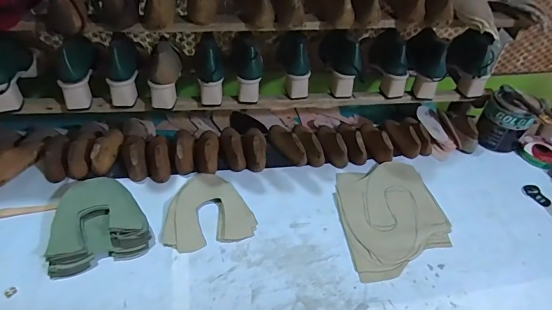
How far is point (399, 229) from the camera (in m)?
0.78
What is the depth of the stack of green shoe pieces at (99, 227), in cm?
70.2
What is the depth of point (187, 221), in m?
0.75
